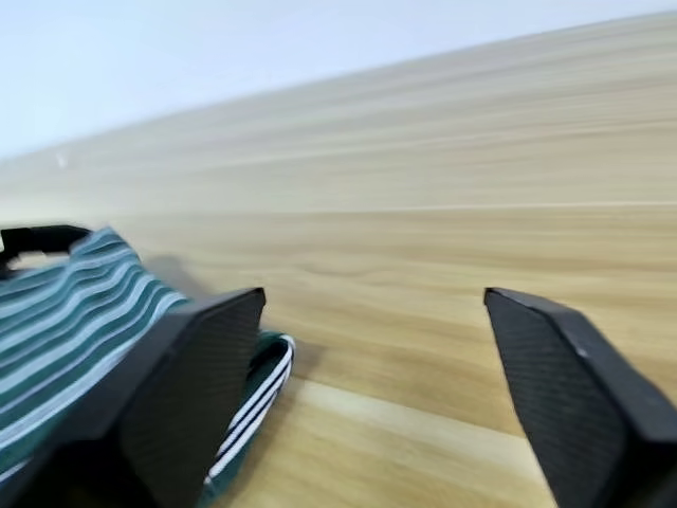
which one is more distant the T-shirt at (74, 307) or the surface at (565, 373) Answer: the T-shirt at (74, 307)
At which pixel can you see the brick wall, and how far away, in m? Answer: The camera can't see the brick wall from here.
